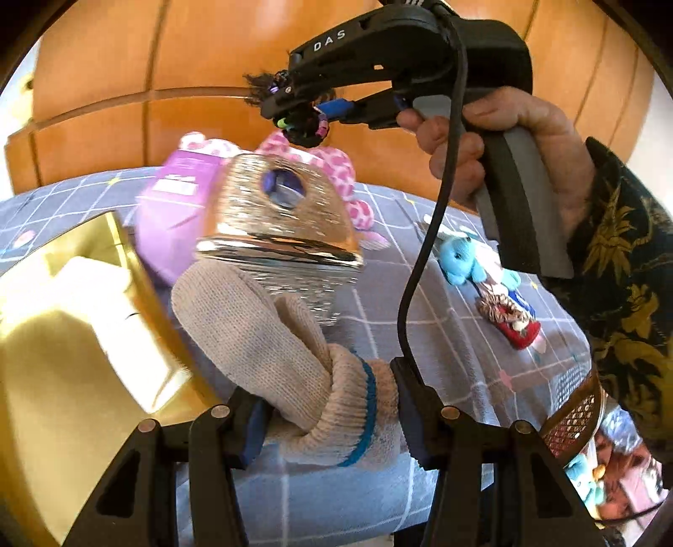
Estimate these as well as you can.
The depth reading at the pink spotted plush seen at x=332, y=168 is 29.0 cm.
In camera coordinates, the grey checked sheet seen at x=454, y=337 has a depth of 29.5 cm.
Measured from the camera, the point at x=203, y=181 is 19.5 cm away.
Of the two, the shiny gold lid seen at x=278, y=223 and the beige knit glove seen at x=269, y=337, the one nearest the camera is the beige knit glove.
